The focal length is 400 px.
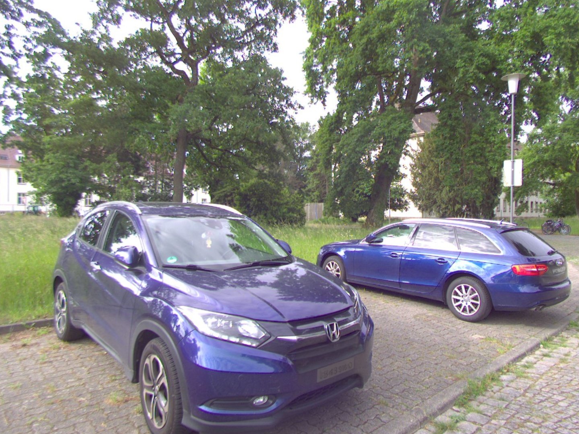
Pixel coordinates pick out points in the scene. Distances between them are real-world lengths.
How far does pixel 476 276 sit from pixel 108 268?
192 inches

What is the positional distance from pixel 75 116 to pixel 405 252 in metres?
20.1

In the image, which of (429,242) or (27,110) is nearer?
(429,242)

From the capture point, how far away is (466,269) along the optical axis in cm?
580

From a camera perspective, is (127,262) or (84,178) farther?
(84,178)

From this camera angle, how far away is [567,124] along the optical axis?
44924 millimetres

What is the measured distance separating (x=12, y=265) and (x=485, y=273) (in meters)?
6.99

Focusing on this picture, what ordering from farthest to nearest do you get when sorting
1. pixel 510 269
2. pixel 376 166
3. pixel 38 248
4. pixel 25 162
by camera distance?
pixel 25 162
pixel 376 166
pixel 38 248
pixel 510 269

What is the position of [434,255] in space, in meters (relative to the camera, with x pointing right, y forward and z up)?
(2.28, 6.19, -0.59)

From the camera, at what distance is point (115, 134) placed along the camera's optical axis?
18752mm

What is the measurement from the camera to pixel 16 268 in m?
6.20

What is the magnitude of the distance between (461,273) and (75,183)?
41.5 meters

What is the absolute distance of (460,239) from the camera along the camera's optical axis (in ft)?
23.6

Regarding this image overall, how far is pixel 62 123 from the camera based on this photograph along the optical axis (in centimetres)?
4081

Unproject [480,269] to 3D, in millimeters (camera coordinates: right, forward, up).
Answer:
(2736, 5641, -733)

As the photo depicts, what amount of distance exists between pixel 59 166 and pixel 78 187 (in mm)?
3093

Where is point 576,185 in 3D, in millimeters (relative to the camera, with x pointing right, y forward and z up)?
(33223, 44930, 3486)

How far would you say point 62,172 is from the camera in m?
40.8

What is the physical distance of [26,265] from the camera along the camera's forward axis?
6079 mm

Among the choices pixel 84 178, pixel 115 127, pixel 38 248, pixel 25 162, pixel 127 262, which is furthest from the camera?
pixel 25 162

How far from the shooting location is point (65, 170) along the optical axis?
4073 cm

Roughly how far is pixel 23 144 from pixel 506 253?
1924 inches
